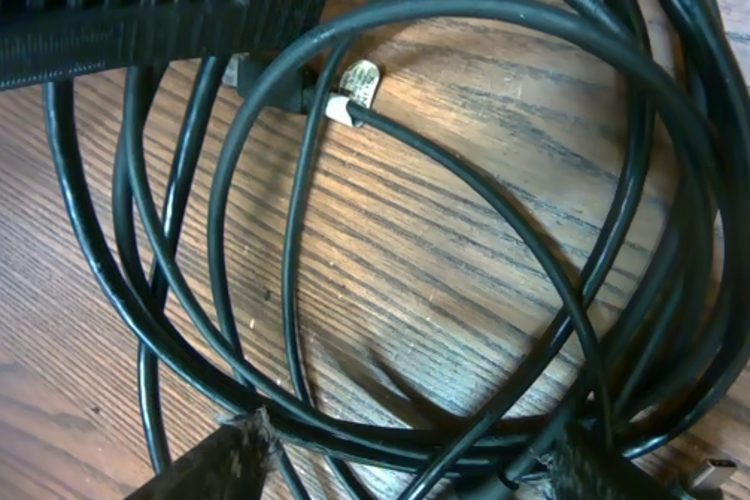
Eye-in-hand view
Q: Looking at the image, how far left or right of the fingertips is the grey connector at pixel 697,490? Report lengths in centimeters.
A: With respect to the gripper tips, the lateral displacement of the grey connector at pixel 697,490 is 5.7 cm right.
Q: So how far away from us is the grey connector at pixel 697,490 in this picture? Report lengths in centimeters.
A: The grey connector at pixel 697,490 lies at roughly 9.6 cm from the camera.
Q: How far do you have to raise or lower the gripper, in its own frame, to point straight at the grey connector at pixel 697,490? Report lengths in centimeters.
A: From the hand camera's perspective, the grey connector at pixel 697,490 is offset from the gripper centerline by 1.0 cm down.
